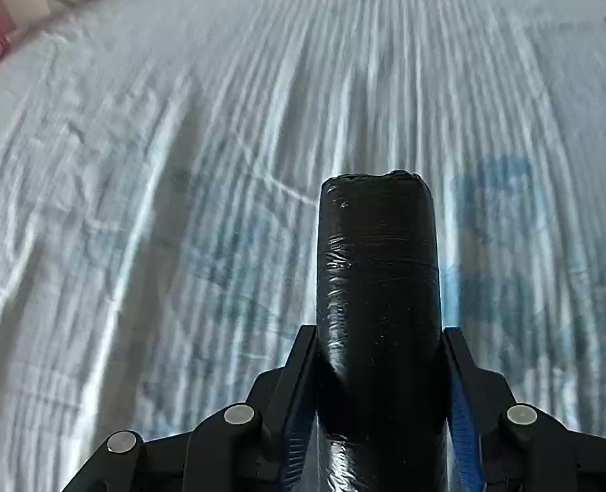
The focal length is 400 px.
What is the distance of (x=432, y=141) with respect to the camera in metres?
0.238

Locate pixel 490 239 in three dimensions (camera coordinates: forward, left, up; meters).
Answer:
(0.205, -0.102, 0.003)

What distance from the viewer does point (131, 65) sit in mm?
309

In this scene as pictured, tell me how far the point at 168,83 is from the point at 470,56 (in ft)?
0.784

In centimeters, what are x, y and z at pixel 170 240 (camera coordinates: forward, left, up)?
(22.7, 7.7, 0.3)

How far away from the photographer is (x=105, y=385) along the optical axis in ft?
0.636

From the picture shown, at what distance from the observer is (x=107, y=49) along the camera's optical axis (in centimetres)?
32.9

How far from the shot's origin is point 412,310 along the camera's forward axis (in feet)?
0.337

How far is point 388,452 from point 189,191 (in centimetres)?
19.4

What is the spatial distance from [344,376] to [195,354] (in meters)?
0.118

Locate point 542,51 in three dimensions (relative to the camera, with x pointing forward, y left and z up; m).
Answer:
(0.274, -0.199, 0.169)

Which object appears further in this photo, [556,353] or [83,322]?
[83,322]

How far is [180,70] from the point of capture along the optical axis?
0.295 meters

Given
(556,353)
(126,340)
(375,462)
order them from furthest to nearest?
(126,340), (556,353), (375,462)

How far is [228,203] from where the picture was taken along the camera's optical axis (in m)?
0.233

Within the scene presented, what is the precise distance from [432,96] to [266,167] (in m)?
0.124

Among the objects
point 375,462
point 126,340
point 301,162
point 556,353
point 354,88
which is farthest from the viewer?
point 354,88

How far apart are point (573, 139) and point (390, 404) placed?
24.3 cm

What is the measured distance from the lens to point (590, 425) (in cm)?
15.3

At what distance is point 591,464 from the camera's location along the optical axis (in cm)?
5.6

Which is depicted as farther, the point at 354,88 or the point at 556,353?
the point at 354,88

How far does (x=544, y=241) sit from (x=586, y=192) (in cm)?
5.4

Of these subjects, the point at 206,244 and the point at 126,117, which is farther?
the point at 126,117
